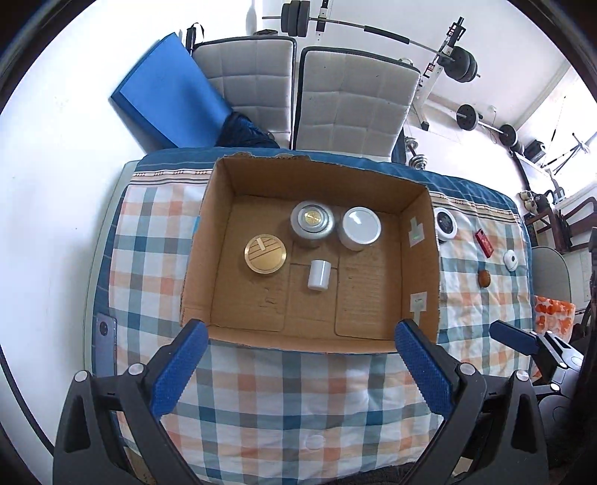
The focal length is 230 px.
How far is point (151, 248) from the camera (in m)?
0.363
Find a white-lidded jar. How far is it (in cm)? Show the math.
Pixel: (360, 227)
Edges: (349, 209), (367, 245)
Size in pixels = sqrt((367 - 349)**2 + (245 - 209)**2) = 40 px
Physical size ~ 6.6 cm
Depth = focal length * physical size / size in pixels = 230 * 6.6 / 40 = 38.0 cm
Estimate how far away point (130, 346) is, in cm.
31.4
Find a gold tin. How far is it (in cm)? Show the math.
Pixel: (265, 253)
Edges: (247, 265), (282, 242)
Size in pixels = sqrt((282 - 247)**2 + (265 - 242)**2) = 42 px
Physical size ~ 6.4 cm
Depth = focal length * physical size / size in pixels = 230 * 6.4 / 42 = 35.0 cm
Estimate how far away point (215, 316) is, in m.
0.340
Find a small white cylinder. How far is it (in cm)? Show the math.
Pixel: (319, 274)
Edges: (316, 290), (322, 260)
Size in pixels = sqrt((322 - 316)**2 + (290 - 260)**2) = 31 px
Physical size ~ 4.7 cm
Depth = focal length * physical size / size in pixels = 230 * 4.7 / 31 = 34.9 cm
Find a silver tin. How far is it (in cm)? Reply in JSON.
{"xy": [313, 223], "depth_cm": 33.8}
